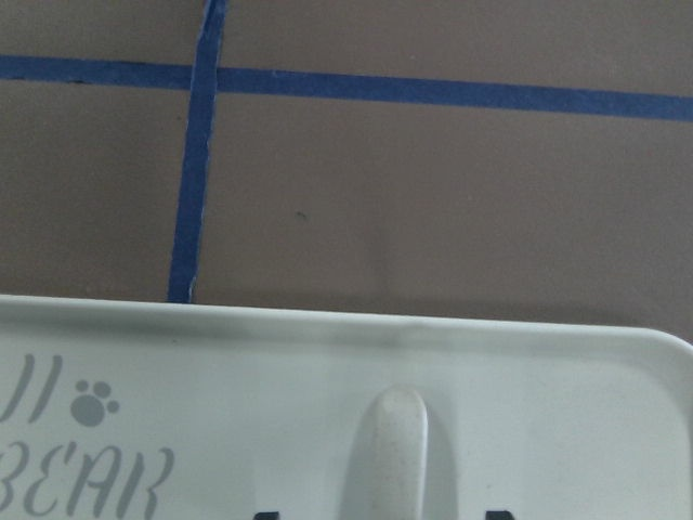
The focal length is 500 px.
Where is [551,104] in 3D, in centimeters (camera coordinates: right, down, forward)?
(7.7, -6.0, 19.0)

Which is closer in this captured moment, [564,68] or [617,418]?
[617,418]

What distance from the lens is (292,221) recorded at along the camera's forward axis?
184mm

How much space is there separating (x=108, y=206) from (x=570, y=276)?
169 mm

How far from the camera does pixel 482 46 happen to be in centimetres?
19.3

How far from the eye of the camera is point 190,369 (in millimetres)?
173

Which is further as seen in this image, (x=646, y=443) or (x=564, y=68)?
(x=564, y=68)

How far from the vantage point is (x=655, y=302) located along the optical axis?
7.09 inches

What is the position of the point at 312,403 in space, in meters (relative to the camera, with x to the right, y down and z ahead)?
(-0.012, 0.048, 0.172)

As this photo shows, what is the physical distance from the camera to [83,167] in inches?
7.32

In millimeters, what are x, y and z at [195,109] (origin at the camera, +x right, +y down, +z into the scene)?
(-57, -57, 189)

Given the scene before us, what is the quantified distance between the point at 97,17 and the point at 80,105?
0.118 feet

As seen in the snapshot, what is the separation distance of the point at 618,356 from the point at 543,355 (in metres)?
0.025

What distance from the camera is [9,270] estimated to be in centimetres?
18.1

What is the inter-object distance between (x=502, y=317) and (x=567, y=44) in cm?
10.8

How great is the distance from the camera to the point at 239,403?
0.564 feet

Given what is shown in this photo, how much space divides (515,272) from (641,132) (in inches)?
2.86

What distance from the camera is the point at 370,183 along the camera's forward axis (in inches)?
7.30

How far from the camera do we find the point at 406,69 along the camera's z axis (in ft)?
0.629

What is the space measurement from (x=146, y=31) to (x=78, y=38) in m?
0.026
